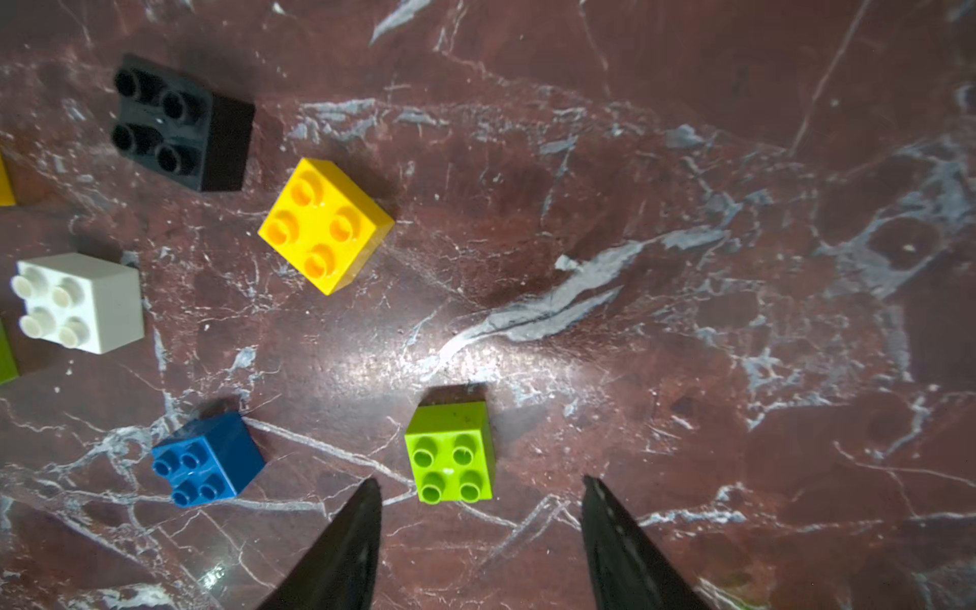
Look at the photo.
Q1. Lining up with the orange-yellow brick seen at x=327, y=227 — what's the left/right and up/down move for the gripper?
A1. left by 5.4 centimeters and up by 5.6 centimeters

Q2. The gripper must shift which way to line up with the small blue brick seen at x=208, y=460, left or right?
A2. left

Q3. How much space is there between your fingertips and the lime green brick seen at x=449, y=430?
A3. 4.3 centimeters

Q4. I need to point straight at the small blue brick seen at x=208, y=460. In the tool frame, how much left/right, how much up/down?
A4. left by 12.4 centimeters and down by 4.2 centimeters

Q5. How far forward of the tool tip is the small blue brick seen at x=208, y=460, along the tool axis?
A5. 4.4 centimeters

